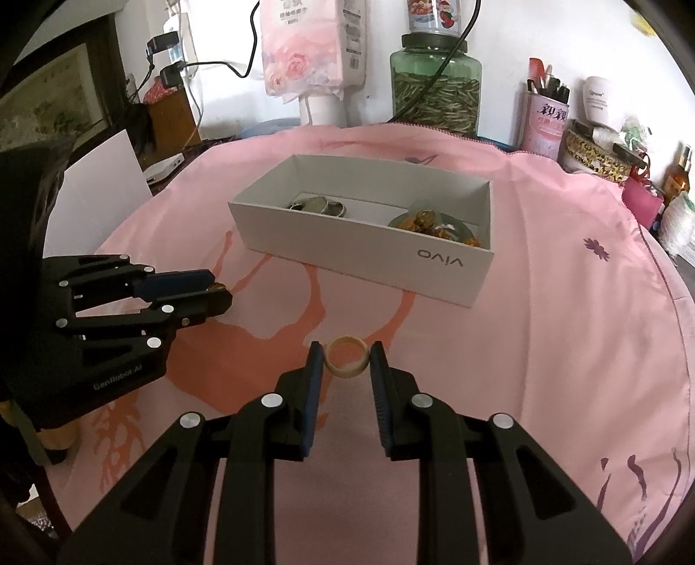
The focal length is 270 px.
The actual distance between point [437, 166] and point [371, 200] is close to 4.7 inches.
In camera coordinates, point [425, 236] has a depth of 5.3 inches.
From point [147, 414] to point [262, 302] it is 4.4 inches.
Taking depth into account, point [322, 86] and point [179, 395] are 14.4 inches apart.
Between point [322, 86] and point [262, 302], the lens is nearest to point [262, 302].
In this image, point [437, 166] is behind point [371, 200] by roughly 1.9 inches.
